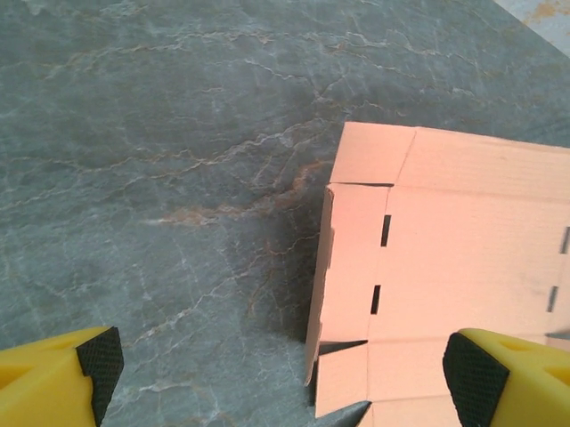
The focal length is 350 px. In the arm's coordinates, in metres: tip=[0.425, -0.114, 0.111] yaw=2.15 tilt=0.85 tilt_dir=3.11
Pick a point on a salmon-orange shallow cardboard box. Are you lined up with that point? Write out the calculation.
Salmon-orange shallow cardboard box: at (446, 224)
Spot straight below the gripper: (179, 319)
Error right in the picture ~ 0.158 m
Error up in the picture ~ 0.055 m
Picture right, in the arm's axes = (cos(yaw), sin(yaw)) = (cos(2.15), sin(2.15)) = (-0.547, 0.837)
Picture up, in the arm's axes = (-sin(yaw), cos(yaw)) = (-0.837, -0.547)
Move = error right * picture right + error up * picture up = 0.158 * (-0.547, 0.837) + 0.055 * (-0.837, -0.547) = (-0.132, 0.102) m
New position = tip + move = (0.425, -0.114) + (-0.132, 0.102) = (0.293, -0.012) m
Distance to move = sqrt((-0.132)**2 + 0.102**2) = 0.167 m
Lined up (within 0.02 m)? 0.167 >= 0.02, so no
